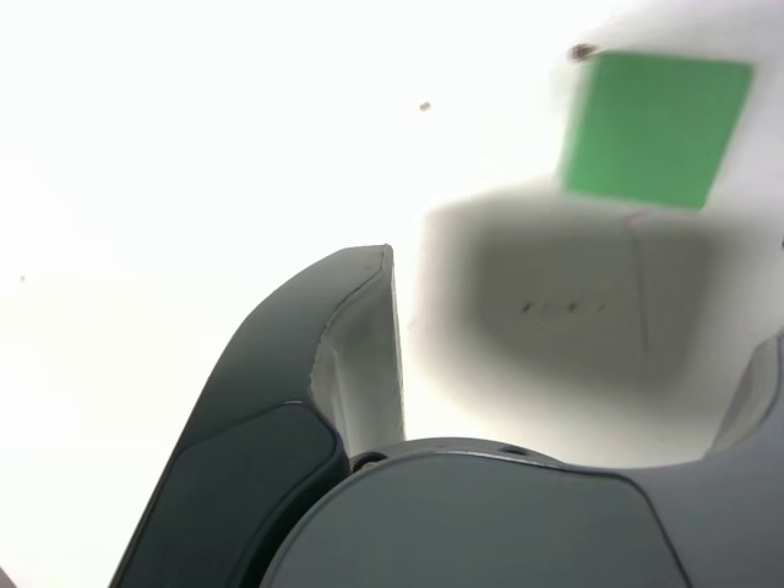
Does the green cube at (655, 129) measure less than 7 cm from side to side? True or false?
true
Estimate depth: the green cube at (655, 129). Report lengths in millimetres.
136
